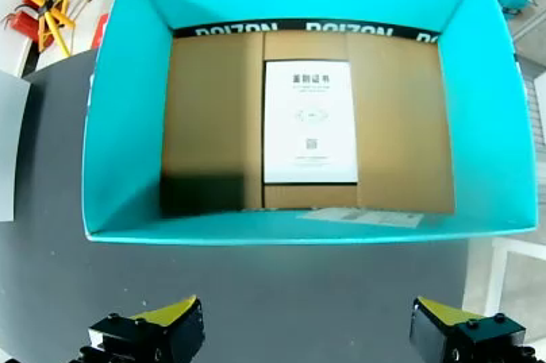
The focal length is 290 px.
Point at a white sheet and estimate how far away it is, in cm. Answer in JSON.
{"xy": [310, 120], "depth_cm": 34.4}
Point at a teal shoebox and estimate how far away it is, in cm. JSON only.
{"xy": [120, 115], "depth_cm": 23.8}
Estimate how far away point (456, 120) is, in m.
0.33
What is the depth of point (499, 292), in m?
1.08
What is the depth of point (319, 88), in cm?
34.4
